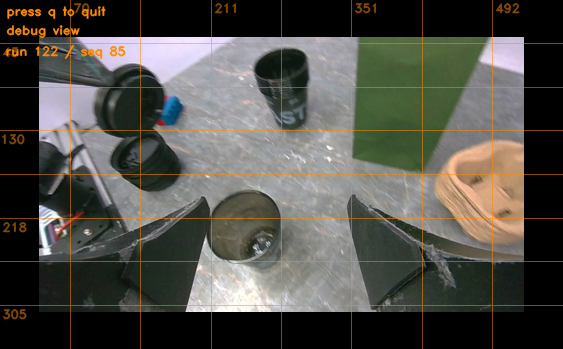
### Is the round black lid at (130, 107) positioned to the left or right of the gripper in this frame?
Left

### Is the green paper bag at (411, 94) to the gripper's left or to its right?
Right

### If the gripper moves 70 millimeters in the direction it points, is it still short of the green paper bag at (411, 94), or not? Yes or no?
Yes

